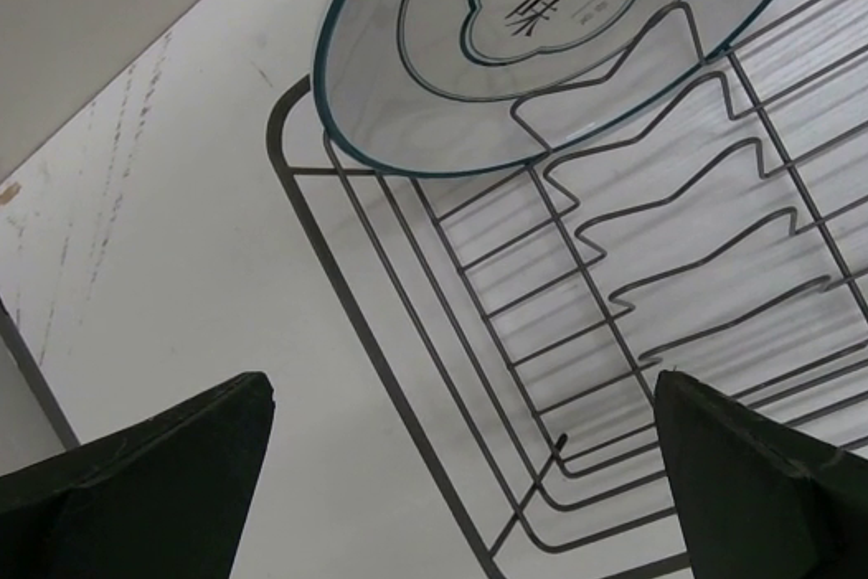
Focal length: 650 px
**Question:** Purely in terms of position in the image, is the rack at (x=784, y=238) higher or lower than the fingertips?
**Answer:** In the image, the rack at (x=784, y=238) appears higher than the fingertips.

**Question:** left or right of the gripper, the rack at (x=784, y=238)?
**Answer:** Right, no doubt.

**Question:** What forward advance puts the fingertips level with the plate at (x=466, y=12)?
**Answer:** Roughly 15.0 centimeters.

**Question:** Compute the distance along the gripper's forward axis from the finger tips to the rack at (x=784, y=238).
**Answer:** Roughly 15.4 centimeters.

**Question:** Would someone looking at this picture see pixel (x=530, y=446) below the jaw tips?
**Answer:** Yes.

